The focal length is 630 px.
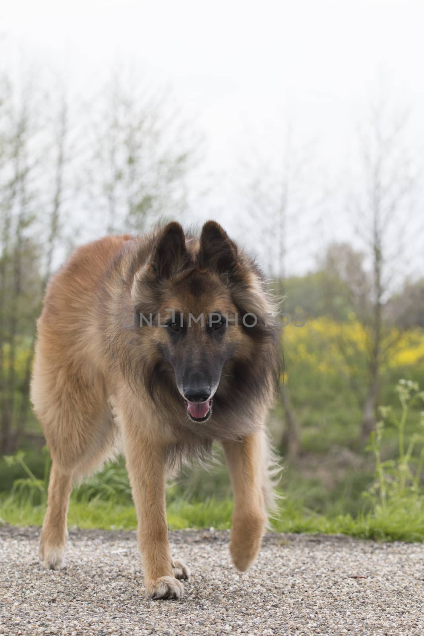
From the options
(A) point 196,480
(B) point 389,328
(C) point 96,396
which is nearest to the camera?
(C) point 96,396

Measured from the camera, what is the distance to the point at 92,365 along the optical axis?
418 centimetres

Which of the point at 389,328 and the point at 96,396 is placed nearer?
the point at 96,396

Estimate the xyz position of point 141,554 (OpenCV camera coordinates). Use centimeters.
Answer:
(-39, 133, 354)

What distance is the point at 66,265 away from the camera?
185 inches

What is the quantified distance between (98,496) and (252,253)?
3592 mm

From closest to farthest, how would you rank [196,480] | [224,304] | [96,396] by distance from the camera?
[224,304]
[96,396]
[196,480]

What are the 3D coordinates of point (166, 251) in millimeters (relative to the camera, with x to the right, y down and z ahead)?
(-245, -362, 3410)

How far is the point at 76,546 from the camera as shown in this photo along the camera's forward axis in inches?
188

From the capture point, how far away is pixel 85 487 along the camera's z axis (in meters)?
6.61

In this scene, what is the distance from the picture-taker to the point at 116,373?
12.7 ft

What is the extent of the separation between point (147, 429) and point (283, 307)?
6.90 meters

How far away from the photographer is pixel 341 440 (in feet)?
36.3

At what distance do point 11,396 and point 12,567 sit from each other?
640cm

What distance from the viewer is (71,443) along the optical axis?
172 inches

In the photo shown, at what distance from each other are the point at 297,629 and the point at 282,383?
7.35 ft

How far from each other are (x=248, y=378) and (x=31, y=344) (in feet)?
22.4

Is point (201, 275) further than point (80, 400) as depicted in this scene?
No

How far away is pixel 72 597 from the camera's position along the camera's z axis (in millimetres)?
3346

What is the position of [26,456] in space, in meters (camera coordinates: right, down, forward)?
(-2.72, 2.03, 9.23)

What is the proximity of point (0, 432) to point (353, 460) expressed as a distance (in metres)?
5.73

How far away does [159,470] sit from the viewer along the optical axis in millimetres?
3658

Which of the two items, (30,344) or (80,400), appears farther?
(30,344)
